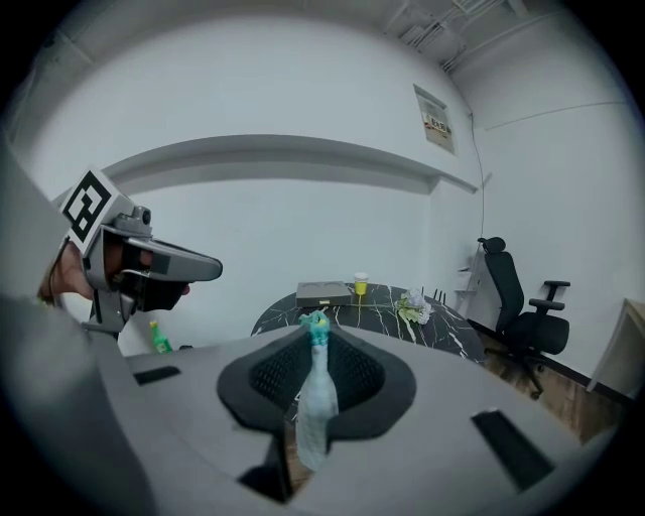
Input: Say how much deeper the spot at (445, 271) sits than the spot at (307, 233). Answer in a sentence.
Output: That's about 11 inches.
Input: Has the spot at (273, 286) got more than 70 inches of space between it and the camera?
Output: No
Input: Measure how far the spot at (273, 286) and the spot at (447, 297) are from each other. Tell me briefly.
Output: Roughly 59 inches in a straight line.
Input: I'd like the distance from the camera to the spot at (447, 297). Tell me briefly.
Output: Roughly 45 inches.
Input: What distance separates the spot at (419, 190) from the camera? Tell me briefly.
Output: Looks like 39 inches.
